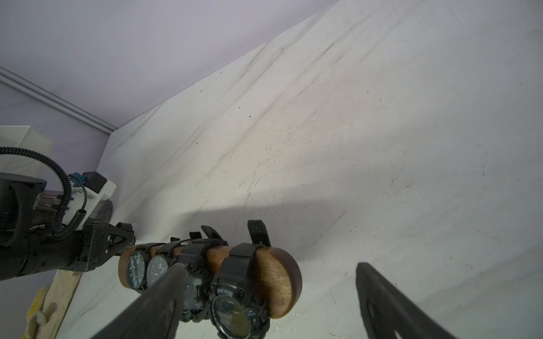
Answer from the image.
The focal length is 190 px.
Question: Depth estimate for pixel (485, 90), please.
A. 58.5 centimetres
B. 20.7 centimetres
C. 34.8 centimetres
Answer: B.

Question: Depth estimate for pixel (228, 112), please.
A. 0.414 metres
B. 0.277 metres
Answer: A.

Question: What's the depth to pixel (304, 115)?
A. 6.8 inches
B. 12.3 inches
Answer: B.

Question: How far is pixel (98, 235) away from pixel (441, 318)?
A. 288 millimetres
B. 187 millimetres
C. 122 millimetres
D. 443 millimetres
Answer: D.

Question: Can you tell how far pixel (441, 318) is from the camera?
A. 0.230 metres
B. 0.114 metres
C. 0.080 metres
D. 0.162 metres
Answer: D.

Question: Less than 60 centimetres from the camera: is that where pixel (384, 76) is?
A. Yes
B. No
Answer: A.

